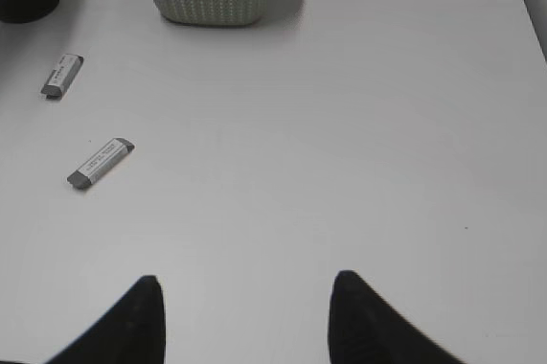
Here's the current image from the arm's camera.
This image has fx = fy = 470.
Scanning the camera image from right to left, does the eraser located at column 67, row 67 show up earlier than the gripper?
no
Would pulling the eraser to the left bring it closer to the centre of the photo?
no
